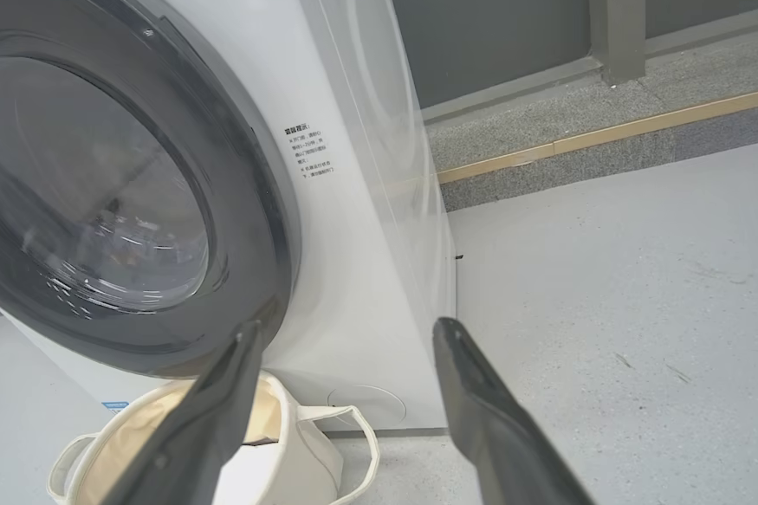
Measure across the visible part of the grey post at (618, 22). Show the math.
True size ≈ 11.8 cm
Edges: (590, 22), (644, 22)
Size in the image = 644 - 590 = 54 px
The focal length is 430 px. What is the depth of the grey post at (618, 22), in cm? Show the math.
Distance from the camera = focal length · true size / size in the image = 430 · 11.8 / 54 = 94.0 cm
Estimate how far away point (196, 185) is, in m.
0.39
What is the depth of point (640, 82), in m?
1.02
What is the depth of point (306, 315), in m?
0.50
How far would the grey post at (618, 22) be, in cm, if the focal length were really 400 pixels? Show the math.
Distance from the camera = focal length · true size / size in the image = 400 · 11.8 / 54 = 87.4 cm
